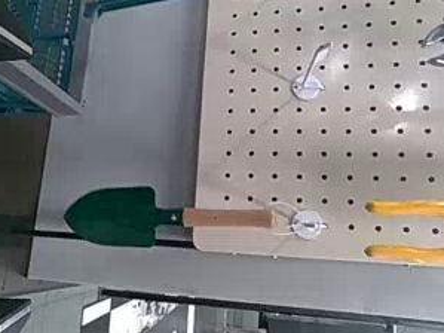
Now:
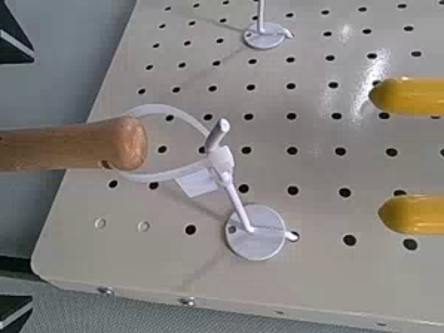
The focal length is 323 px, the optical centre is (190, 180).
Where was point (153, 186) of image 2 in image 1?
[250, 199]
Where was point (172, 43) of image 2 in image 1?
[243, 89]
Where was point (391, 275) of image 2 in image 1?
[368, 243]
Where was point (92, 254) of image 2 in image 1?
[225, 238]
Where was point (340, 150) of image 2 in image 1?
[350, 177]
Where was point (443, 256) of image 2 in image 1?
[392, 233]
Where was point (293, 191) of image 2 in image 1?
[324, 201]
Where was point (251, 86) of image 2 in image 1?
[299, 131]
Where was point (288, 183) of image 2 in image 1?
[322, 197]
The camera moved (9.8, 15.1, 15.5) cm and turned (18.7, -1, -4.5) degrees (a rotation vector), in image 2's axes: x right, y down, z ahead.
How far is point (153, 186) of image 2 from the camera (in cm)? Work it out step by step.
Match in image 1: (250, 199)
Lens distortion: small
Corrected for the turn = (250, 199) rotated by (-18.7, 1, 4.5) degrees = (255, 317)
Disparity in y = 317 - 186 = 131 px
Pixels from centre = 317 - 180 = 137 px
Depth = (focal length * move down - pixels from centre * move ahead) / disparity = (323 * 15.1 - 137 * 15.5) / 131 = (4877.3 - 2123.5) / 131 = 2753.8 / 131 = 21.0 cm
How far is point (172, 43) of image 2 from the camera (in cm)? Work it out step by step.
Match in image 1: (243, 89)
Lens distortion: small
Corrected for the turn = (243, 89) rotated by (-18.7, 1, 4.5) degrees = (250, 201)
Disparity in y = 201 - 43 = 158 px
Pixels from centre = 201 - 180 = 21 px
Depth = (focal length * move down - pixels from centre * move ahead) / disparity = (323 * 15.1 - 21 * 15.5) / 158 = (4877.3 - 325.5) / 158 = 4551.8 / 158 = 28.8 cm
